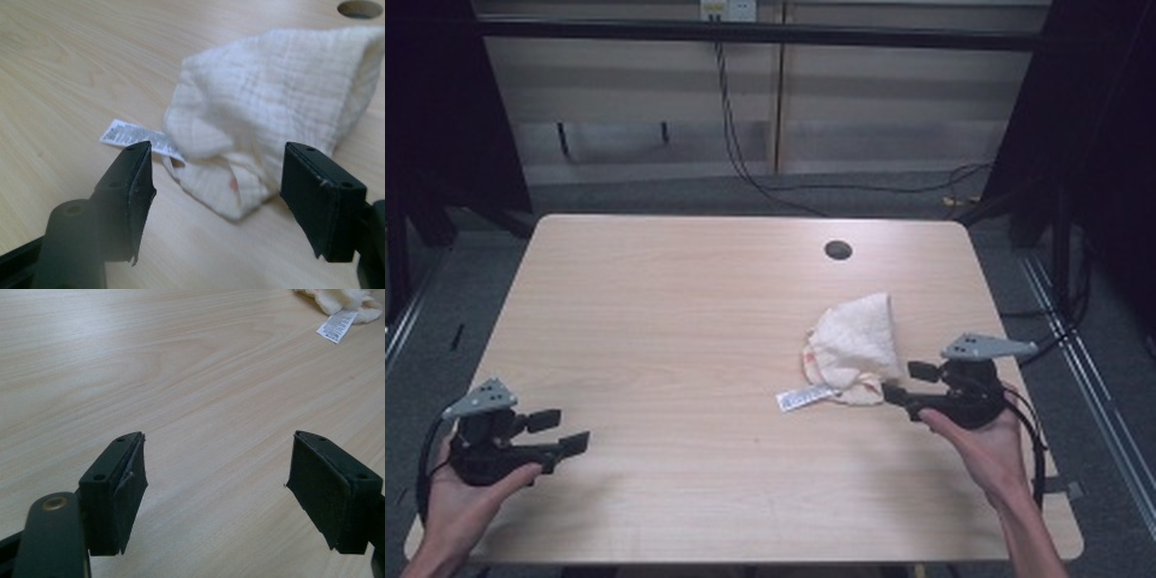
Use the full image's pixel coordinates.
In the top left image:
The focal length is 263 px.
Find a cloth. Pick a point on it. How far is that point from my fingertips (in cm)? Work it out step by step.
Where the fingertips would meet: pixel (215, 159), depth ≈ 11.2 cm
Cloth: pixel (276, 102), depth ≈ 18.0 cm
Ahead = object depth - fingertip depth = 18.0 - 11.2 = 6.8 cm
Right of the fingertips ≈ 4.7 cm
Down from the fingertips ≈ -3.5 cm
Straight-line distance = √(ahead² + right² + down²) = √(6.8² + 4.7² + (-3.5)²) = 9.0 cm
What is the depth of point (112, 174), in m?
0.077
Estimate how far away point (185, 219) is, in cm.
18.3
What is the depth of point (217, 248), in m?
0.169
